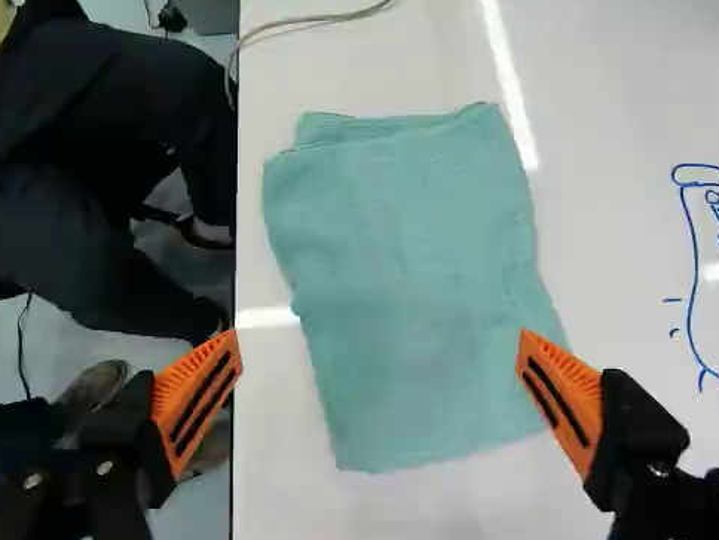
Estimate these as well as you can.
**Question:** 540 mm: is the spot at (415, 49) farther than that from the camera?
**Answer:** No.

**Question:** How far apart are the spot at (168, 214) and the spot at (492, 464) in real space, point to point? No need to be exact. Reply in plain English.
**Answer:** The segment joining the spot at (168, 214) and the spot at (492, 464) has a length of 1082 mm.

**Question:** which is nearer, the spot at (168, 214) or the spot at (398, 152)
Reply in plain English.
**Answer:** From the camera's viewpoint, the closer of the spot at (168, 214) and the spot at (398, 152) is the spot at (398, 152).

**Question:** Calculate the distance from the spot at (39, 500) to the spot at (681, 176). No need to be exact. Reply in plain English.
**Answer:** The spot at (39, 500) and the spot at (681, 176) are 389 mm apart.

**Question:** The spot at (39, 500) — depth? No need to be exact. Reply in plain English.
**Answer:** The camera sees the spot at (39, 500) at a depth of 98 mm.

**Question:** Can you tell how far the spot at (681, 176) is from the camera? No need to be exact. Reply in plain English.
**Answer:** In camera coordinates, the spot at (681, 176) has a depth of 254 mm.

**Question:** Estimate depth: the spot at (492, 464). No need to be exact. Reply in plain English.
**Answer:** The depth at the spot at (492, 464) is 208 mm.

